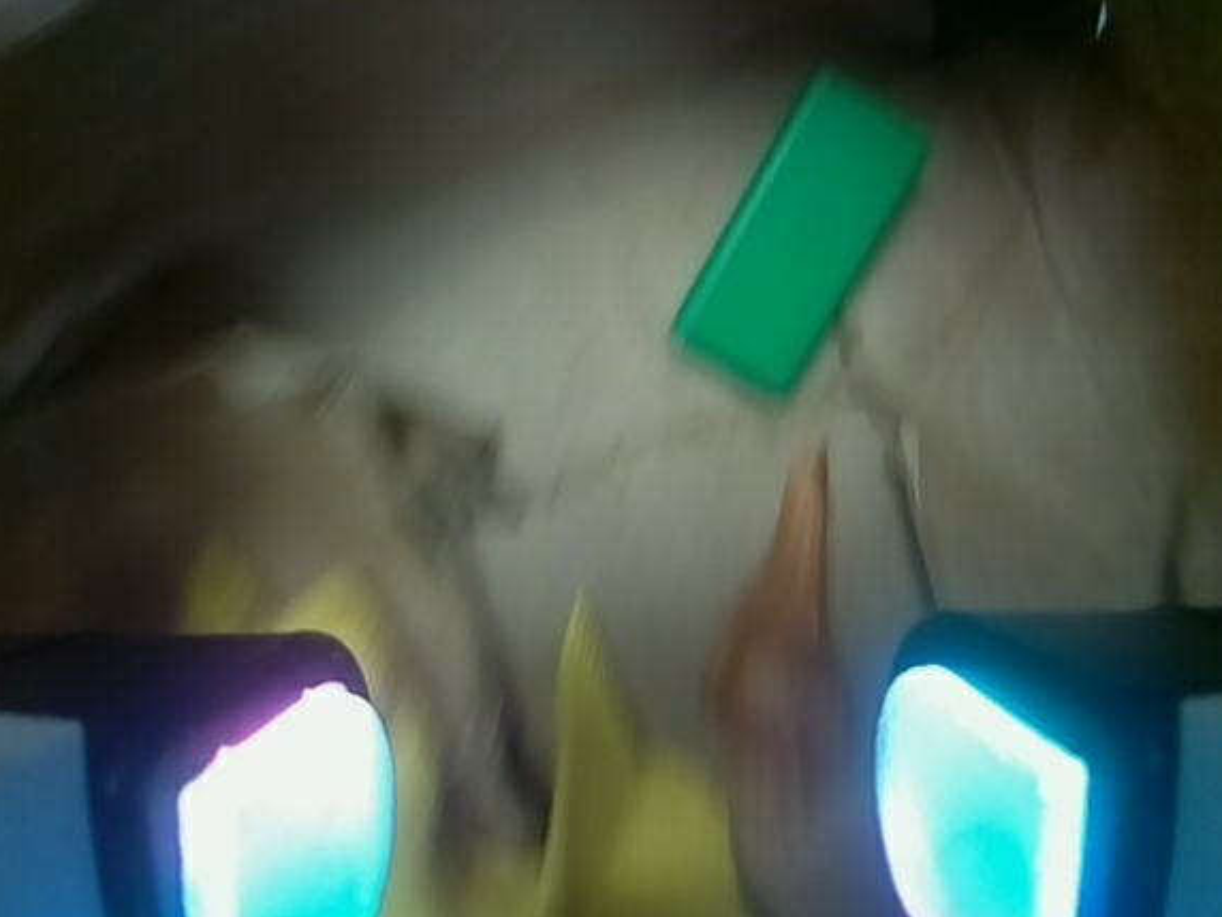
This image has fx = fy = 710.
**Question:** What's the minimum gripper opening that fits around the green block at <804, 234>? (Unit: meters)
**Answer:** 0.033 meters

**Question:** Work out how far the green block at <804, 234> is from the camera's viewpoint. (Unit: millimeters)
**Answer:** 158 millimeters

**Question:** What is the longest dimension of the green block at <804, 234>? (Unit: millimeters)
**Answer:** 71 millimeters

